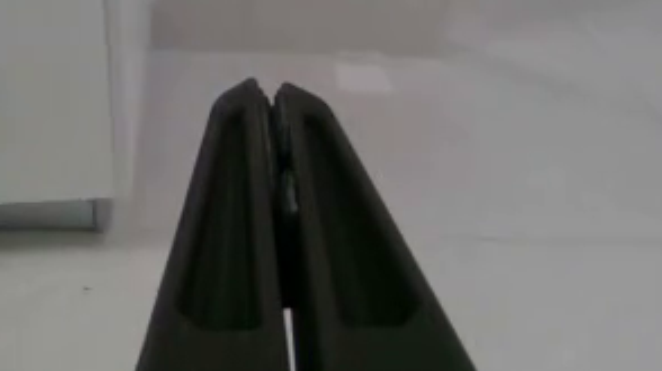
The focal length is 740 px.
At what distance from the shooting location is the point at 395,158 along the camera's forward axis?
3.920ft

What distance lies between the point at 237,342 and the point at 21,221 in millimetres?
989

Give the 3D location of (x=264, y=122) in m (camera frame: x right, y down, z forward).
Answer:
(-0.010, -0.009, 0.105)

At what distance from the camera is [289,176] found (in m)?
0.10

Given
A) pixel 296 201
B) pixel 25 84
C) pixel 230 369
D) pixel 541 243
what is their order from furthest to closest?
pixel 541 243
pixel 25 84
pixel 296 201
pixel 230 369

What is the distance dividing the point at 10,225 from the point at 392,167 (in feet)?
1.89

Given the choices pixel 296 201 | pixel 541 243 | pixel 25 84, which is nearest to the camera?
pixel 296 201

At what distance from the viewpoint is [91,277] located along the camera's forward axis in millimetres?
927

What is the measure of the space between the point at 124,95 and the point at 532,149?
70.0 centimetres

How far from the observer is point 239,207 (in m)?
0.09

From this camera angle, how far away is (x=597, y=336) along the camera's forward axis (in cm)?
98.6

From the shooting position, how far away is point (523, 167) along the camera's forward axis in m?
1.22

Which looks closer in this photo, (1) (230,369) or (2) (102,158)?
(1) (230,369)

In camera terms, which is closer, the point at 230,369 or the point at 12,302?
the point at 230,369

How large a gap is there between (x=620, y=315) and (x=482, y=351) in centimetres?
20.3

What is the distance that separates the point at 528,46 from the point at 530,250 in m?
0.55

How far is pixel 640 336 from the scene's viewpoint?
1.00 meters

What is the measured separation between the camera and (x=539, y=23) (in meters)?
1.56

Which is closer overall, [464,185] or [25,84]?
[25,84]

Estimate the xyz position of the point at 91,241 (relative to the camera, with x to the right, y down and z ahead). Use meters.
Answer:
(-0.323, 0.078, 0.970)

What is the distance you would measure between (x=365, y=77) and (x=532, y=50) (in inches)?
13.95

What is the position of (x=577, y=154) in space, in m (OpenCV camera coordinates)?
(0.392, -0.052, 1.257)

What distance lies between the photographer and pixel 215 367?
71 millimetres
